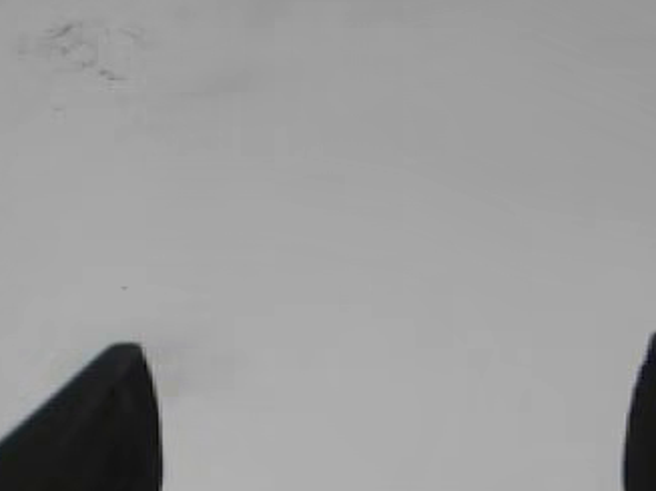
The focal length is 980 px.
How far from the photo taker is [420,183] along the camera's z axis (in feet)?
1.38

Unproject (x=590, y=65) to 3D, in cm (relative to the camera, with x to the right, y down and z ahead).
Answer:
(12.3, -8.5, 45.3)

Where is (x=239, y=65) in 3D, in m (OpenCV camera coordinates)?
(-0.042, -0.086, 0.469)

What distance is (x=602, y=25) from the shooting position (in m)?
0.47

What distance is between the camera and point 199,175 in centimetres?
43.0

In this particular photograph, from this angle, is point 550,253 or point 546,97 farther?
point 546,97

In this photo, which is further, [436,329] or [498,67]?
[498,67]

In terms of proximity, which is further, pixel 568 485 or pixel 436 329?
pixel 436 329

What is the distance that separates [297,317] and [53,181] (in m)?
0.13

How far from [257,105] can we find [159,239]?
0.271ft

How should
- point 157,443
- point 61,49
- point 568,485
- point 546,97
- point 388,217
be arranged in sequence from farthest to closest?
point 61,49, point 546,97, point 388,217, point 568,485, point 157,443

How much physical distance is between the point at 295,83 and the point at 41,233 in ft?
0.43

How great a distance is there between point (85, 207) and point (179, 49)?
0.328 feet

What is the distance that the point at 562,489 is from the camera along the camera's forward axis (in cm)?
33.7

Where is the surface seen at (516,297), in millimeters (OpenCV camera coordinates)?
(74, 21, 382)

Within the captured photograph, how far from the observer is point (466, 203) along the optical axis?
0.41 metres

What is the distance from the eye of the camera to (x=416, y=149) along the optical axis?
43.0 cm

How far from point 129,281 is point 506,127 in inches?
6.91

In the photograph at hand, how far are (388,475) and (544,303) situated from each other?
92mm

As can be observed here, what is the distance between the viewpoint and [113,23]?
1.613 feet

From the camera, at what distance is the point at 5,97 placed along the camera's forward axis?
18.33 inches

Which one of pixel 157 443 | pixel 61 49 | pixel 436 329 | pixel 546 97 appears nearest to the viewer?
pixel 157 443

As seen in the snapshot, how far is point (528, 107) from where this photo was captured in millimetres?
440
